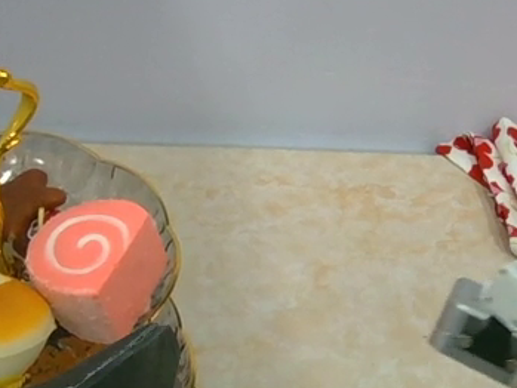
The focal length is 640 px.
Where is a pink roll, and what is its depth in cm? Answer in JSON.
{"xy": [94, 252], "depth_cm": 27.0}
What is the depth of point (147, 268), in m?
0.290
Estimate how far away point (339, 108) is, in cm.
81.1
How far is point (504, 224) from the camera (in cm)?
73.6
